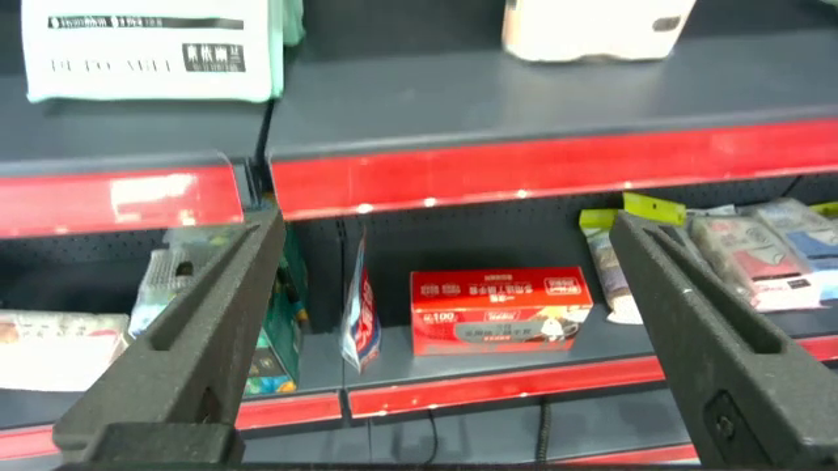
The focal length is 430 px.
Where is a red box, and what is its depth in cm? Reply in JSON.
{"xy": [498, 313], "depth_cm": 56.7}
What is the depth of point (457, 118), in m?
0.319
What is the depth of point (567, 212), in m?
0.804
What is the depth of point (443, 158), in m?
0.300
